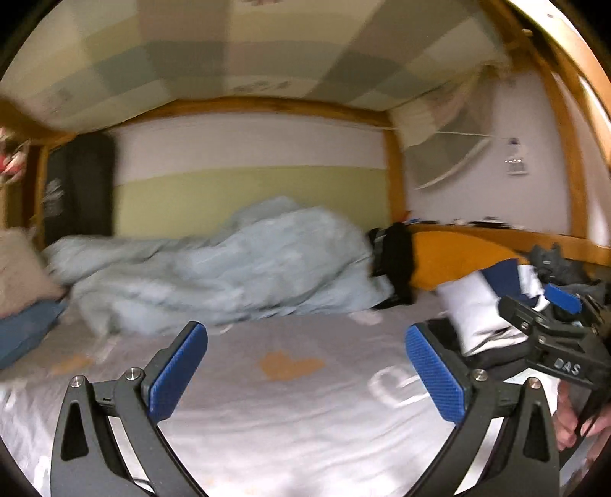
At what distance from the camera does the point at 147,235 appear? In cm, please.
87.1 cm.
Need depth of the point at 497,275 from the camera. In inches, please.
13.7 in.
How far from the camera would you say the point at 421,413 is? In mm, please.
270 mm.
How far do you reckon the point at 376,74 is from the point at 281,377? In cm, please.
95.5 cm.
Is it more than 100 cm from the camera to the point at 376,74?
No.
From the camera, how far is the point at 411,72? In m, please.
0.571 m.
